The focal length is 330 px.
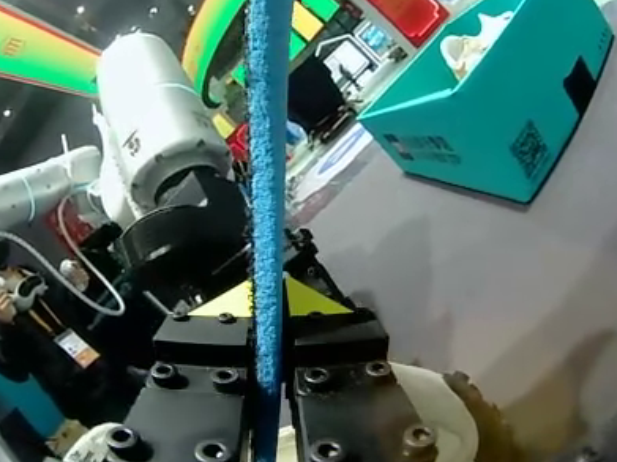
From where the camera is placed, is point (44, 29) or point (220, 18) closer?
point (44, 29)

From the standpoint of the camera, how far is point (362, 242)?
56.0 centimetres

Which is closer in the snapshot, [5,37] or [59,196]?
[59,196]

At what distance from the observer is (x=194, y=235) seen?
0.614ft

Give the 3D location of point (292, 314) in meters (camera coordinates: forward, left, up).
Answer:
(0.094, 0.004, -0.024)

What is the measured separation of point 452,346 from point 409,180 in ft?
1.27

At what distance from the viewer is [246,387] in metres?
0.07

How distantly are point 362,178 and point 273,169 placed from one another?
796mm

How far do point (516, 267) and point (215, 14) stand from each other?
8.01 metres

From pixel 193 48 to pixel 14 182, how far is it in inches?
305.62

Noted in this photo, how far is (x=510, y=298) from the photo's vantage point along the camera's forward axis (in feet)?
0.77

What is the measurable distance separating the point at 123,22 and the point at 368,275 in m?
7.31

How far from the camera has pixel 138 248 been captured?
17.7cm

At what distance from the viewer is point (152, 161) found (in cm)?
23.2

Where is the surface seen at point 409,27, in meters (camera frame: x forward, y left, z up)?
(6.160, -2.377, 4.323)

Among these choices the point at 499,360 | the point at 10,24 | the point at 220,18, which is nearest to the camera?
the point at 499,360

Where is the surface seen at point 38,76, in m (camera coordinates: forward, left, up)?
(4.176, 4.966, 2.591)

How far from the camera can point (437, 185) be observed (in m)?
0.48

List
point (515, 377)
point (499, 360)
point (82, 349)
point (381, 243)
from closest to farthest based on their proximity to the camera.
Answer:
1. point (515, 377)
2. point (499, 360)
3. point (381, 243)
4. point (82, 349)

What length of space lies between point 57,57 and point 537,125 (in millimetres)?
6916

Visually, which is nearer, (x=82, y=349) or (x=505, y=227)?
(x=505, y=227)

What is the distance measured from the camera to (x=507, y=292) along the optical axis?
0.796ft

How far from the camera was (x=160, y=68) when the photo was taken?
265mm
